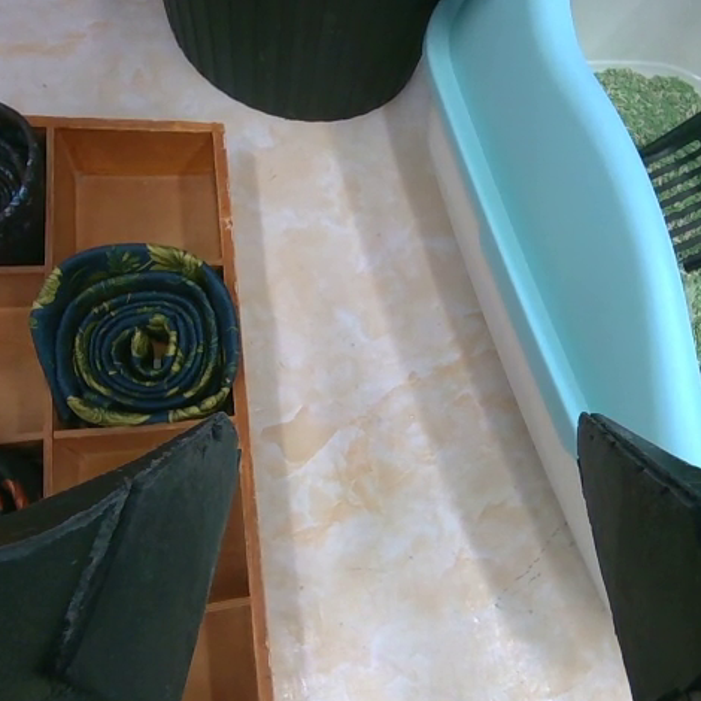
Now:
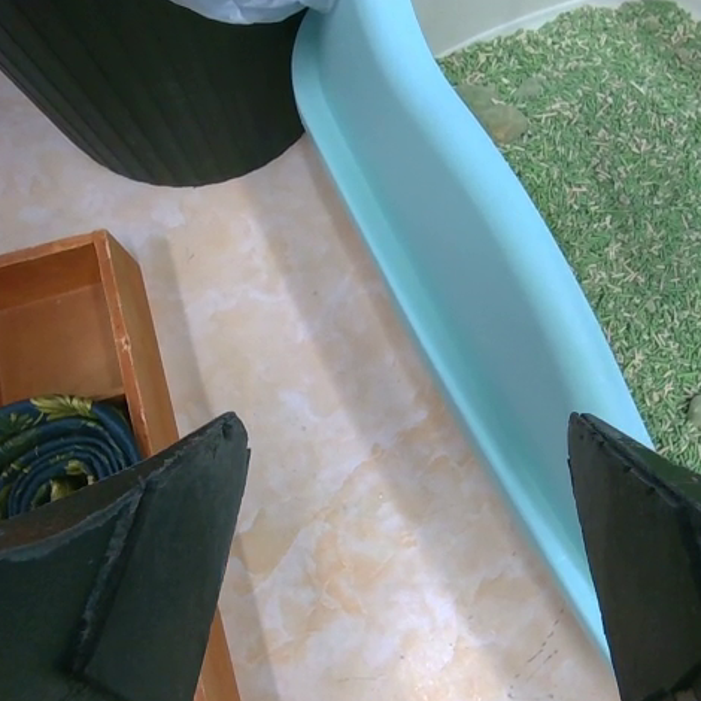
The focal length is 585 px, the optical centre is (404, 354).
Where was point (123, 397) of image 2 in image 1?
[220, 268]
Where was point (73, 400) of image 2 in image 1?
[186, 255]
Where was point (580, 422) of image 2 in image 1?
on the gripper
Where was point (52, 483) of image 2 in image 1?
[136, 330]
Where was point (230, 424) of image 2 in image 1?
on the gripper
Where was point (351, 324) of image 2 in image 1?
[406, 267]
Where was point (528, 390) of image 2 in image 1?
[603, 311]
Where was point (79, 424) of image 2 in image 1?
[179, 280]
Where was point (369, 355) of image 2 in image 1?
[417, 297]
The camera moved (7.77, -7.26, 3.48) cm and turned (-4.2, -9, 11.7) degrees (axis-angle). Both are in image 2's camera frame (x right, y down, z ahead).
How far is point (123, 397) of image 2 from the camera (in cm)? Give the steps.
Match in image 1: (220, 268)
Lens distortion: small
With the camera's turn undone = (220, 268) rotated by (4.2, 9, -11.7) degrees = (298, 257)
Shift in x = 298 - 123 = 175 px
Pixels from centre = 298 - 404 = -106 px
Depth = (focal length · move right - pixels from centre · move ahead) / shift = (585 · 7.77 - (-106) · 3.48) / 175 = (4545.45 - (-368.88)) / 175 = 4914.33 / 175 = 28.1 cm
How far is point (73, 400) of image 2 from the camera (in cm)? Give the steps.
Match in image 1: (186, 255)
Lens distortion: small
With the camera's turn undone = (186, 255) rotated by (4.2, 9, -11.7) degrees = (264, 252)
Shift in x = 264 - 73 = 191 px
Pixels from centre = 264 - 404 = -140 px
Depth = (focal length · move right - pixels from centre · move ahead) / shift = (585 · 7.77 - (-140) · 3.48) / 191 = (4545.45 - (-487.2)) / 191 = 5032.65 / 191 = 26.3 cm
